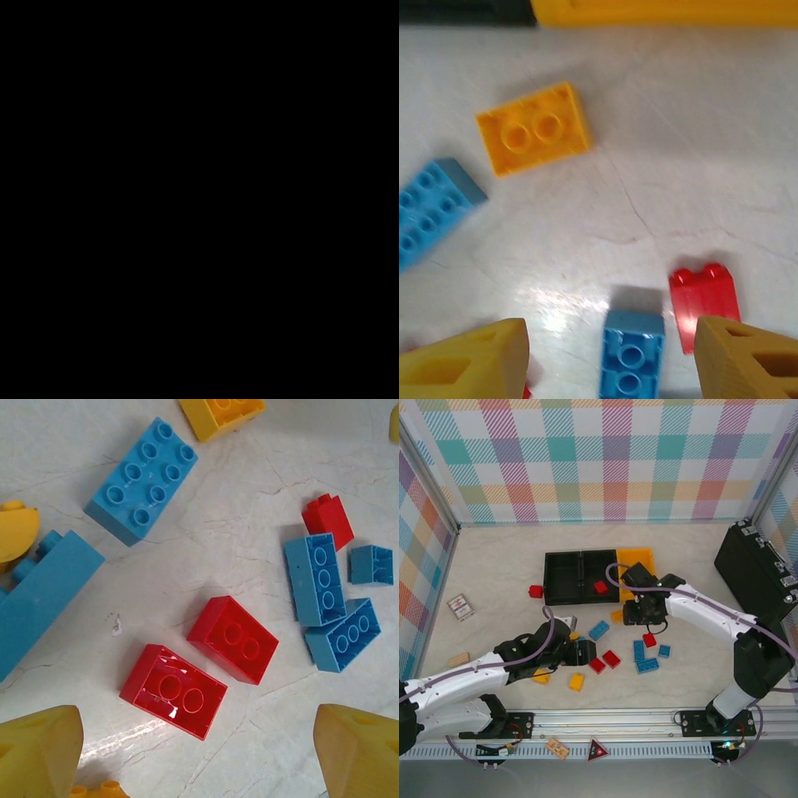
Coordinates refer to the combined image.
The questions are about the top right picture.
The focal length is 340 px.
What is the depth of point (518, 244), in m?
0.192
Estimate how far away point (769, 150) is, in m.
0.166
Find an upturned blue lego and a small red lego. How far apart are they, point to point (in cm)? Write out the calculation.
Upturned blue lego: at (630, 358), depth ≈ 17.5 cm
Small red lego: at (704, 299), depth ≈ 16.9 cm
Offset across the image ≈ 4.9 cm
Depth offset = 17.5 − 16.9 = 0.6 cm
Straight-line distance = √(offset across the image² + depth offset²) = √(4.9² + 0.6²) = 4.9 cm
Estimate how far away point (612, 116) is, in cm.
17.2
